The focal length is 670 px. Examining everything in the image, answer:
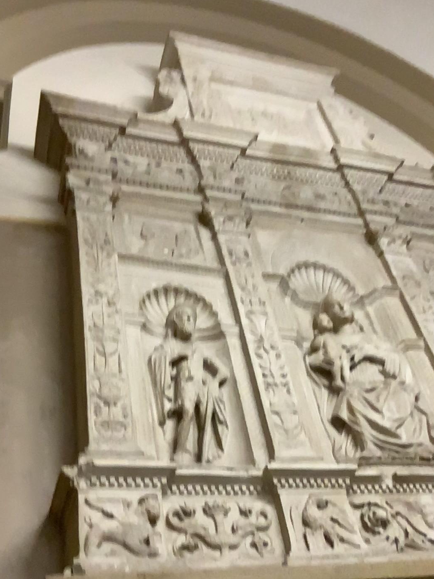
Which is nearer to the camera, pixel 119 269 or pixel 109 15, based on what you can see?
pixel 119 269

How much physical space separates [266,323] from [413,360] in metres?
0.61

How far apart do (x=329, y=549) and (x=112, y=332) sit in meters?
0.93

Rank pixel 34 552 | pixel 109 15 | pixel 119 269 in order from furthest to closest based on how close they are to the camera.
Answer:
pixel 109 15 > pixel 119 269 > pixel 34 552

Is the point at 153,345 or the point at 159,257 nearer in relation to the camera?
the point at 153,345

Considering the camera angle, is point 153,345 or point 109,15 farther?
point 109,15

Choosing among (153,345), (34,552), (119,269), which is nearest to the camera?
(34,552)

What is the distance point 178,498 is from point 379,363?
1.01 meters

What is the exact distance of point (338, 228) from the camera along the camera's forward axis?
309 centimetres

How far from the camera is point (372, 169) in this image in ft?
11.3

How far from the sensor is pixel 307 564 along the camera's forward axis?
5.53ft

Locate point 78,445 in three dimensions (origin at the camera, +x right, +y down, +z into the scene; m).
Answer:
(-0.43, 0.48, 2.07)

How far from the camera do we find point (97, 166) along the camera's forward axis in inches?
108

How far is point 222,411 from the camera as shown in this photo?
216cm

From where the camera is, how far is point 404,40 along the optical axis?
436 cm

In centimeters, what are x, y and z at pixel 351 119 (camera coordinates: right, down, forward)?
(73, -92, 372)

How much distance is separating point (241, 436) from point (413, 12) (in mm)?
3343

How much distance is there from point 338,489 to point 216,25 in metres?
3.30

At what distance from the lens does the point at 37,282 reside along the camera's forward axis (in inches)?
98.5

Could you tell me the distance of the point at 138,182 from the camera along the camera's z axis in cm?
284

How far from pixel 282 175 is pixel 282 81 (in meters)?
0.84

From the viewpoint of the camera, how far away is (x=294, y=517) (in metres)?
1.86

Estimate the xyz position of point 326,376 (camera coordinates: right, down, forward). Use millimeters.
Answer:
(386, 308, 2371)
